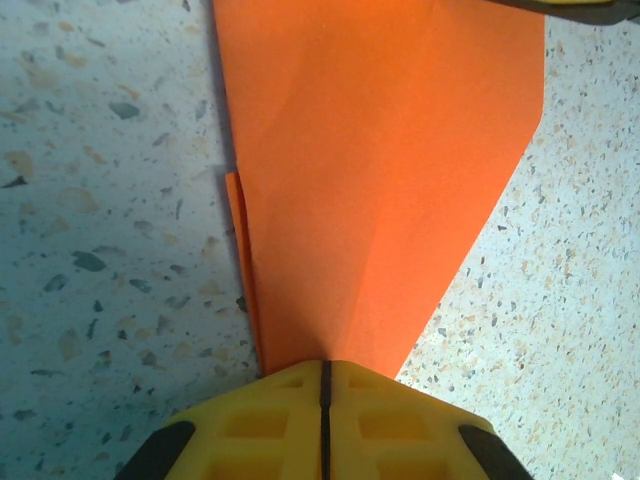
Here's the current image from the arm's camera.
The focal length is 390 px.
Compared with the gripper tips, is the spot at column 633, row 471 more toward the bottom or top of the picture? bottom
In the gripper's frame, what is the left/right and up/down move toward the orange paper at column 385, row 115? 1.3 cm right, 5.8 cm up
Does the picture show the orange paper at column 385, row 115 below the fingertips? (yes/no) no
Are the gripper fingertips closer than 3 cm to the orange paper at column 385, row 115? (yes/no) no
